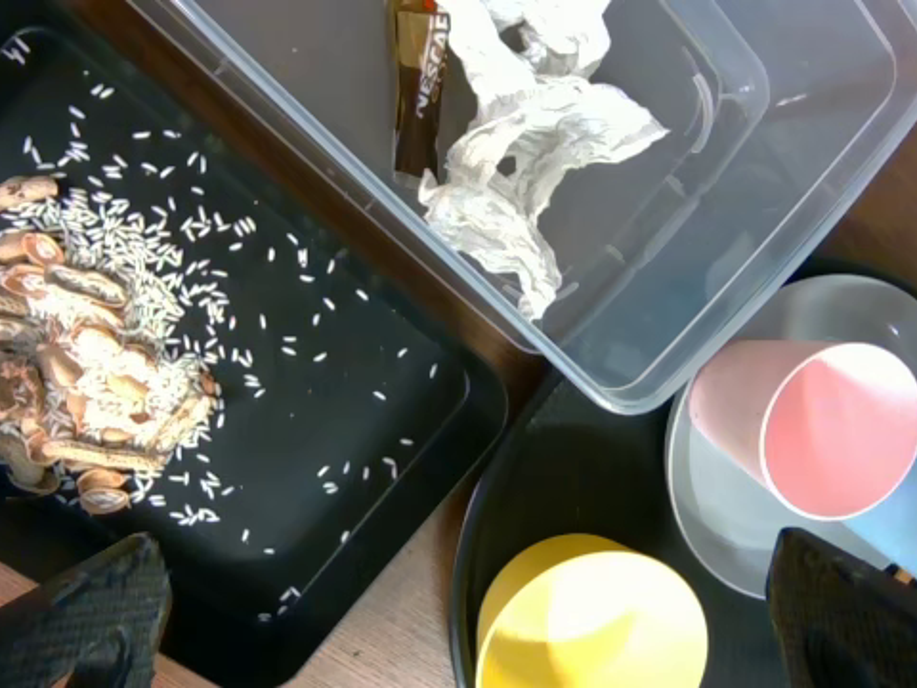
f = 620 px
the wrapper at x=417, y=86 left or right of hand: left
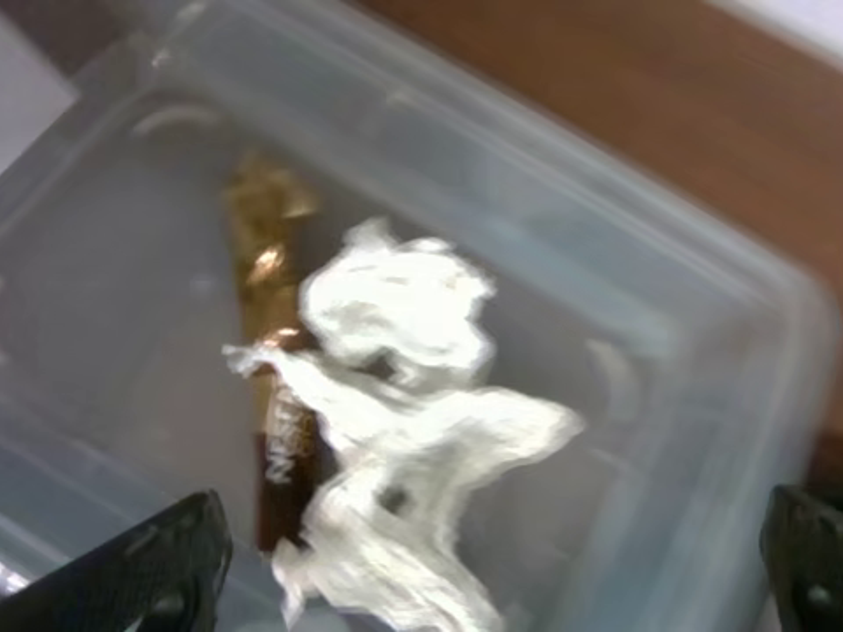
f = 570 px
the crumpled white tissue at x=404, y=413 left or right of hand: left
